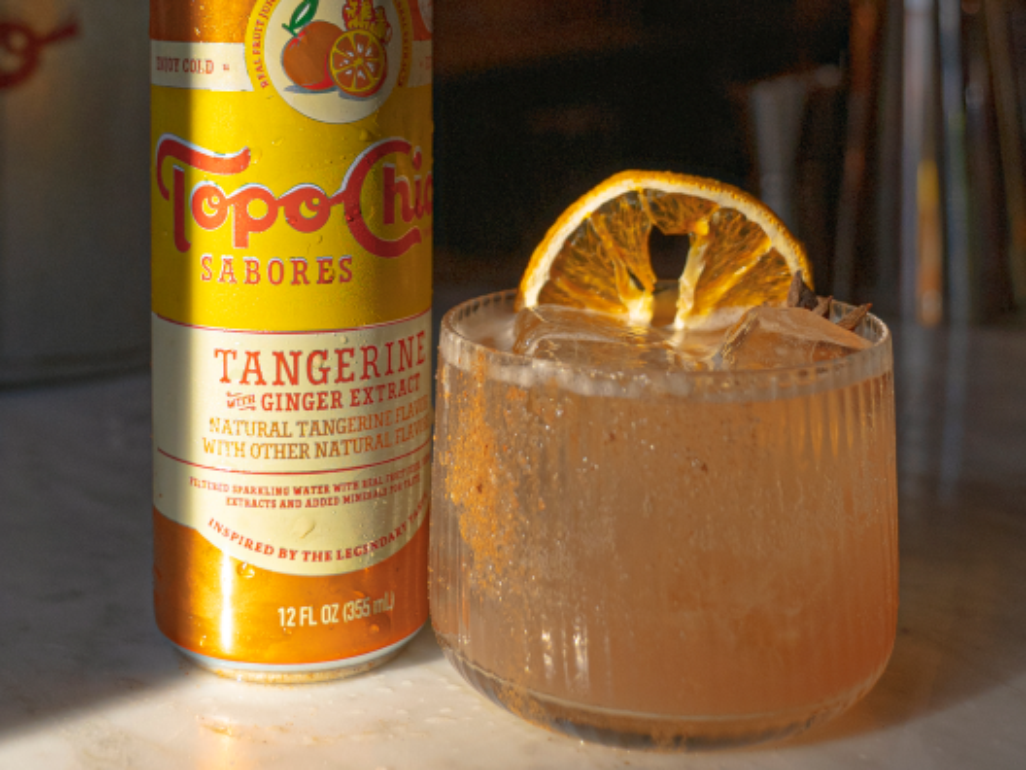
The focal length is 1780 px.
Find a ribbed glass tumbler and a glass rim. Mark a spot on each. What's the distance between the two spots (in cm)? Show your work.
Ribbed glass tumbler: pixel (661, 537), depth ≈ 33.2 cm
Glass rim: pixel (653, 376), depth ≈ 32.9 cm
Difference in the image plane ≈ 3.0 cm
Depth difference = 33.2 − 32.9 = 0.3 cm
Straight-line distance = √(difference in the image plane² + depth difference²) = √(3.0² + 0.3²) = 3.0 cm
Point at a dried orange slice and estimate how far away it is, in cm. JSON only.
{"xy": [622, 249], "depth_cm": 38.3}
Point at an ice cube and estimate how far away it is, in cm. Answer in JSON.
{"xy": [593, 339], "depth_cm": 35.9}
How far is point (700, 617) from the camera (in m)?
0.333
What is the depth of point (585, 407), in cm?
33.4
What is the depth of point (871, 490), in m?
0.347
